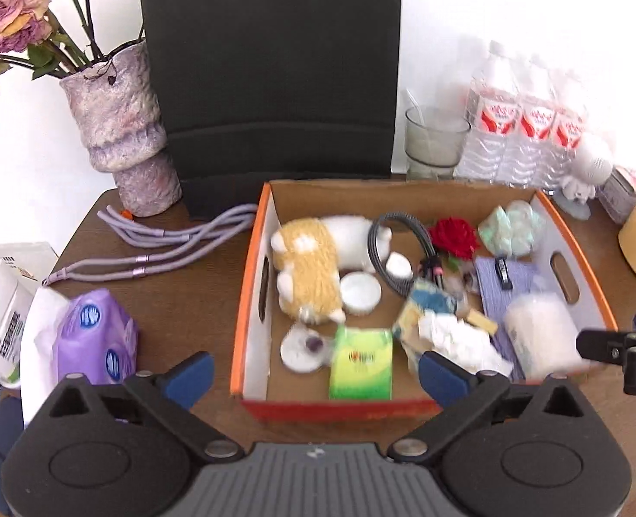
> Which is at a greater distance from the camera, the brown table at <180, 305> or the purple tissue pack at <96, 338>?
The brown table
> Please tell me the depth of the cardboard box at <256, 288> as seen from the camera. Use metres. Roughly is fine.
0.25 m
> Length of the straight line joining the purple tissue pack at <96, 338> and point <166, 135>? Use metres. Roughly is fine.
0.26 m
> Please compute the straight-line distance between the cardboard box at <256, 288> and the brown table at <180, 305>. Use metres. Roughly is fine.
0.12 m
> Of point <172, 75> and point <166, 135>, which has the smaller depth?
Point <172, 75>
